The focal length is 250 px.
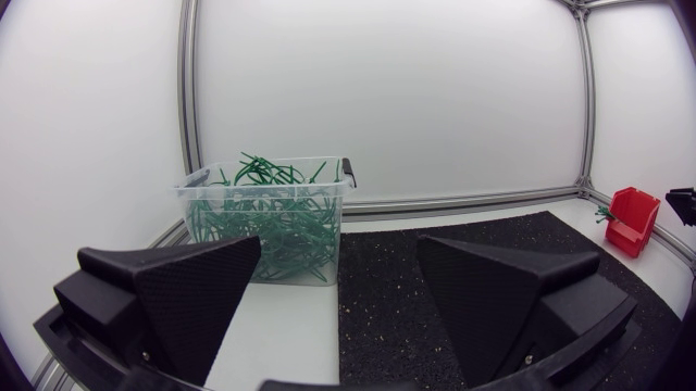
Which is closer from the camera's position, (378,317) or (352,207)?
(378,317)

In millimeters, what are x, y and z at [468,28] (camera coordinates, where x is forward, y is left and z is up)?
(507, -351, 399)

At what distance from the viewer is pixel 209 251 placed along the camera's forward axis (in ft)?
0.219

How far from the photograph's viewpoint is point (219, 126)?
575 millimetres

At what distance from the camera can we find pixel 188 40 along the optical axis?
0.467 m

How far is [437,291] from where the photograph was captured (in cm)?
8.4

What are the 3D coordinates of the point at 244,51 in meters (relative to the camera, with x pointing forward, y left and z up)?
(0.523, 0.231, 0.311)

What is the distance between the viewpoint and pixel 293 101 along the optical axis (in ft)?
1.848

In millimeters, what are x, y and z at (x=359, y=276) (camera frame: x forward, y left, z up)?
(369, -35, -158)

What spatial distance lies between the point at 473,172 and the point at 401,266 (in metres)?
0.394

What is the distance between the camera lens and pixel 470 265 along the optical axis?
64 mm

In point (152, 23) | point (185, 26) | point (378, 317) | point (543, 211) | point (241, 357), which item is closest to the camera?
point (241, 357)

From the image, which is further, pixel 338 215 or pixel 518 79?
pixel 518 79

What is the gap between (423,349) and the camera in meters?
0.219

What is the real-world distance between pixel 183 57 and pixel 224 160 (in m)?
0.300

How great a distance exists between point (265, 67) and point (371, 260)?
488 millimetres

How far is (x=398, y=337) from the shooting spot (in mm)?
243

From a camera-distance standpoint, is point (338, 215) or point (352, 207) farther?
point (352, 207)

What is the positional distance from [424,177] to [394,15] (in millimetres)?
426

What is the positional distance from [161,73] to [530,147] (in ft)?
3.394

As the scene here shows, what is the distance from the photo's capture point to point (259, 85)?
0.550m

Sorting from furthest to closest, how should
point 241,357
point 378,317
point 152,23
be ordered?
point 152,23, point 378,317, point 241,357

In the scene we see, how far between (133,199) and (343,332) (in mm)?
436
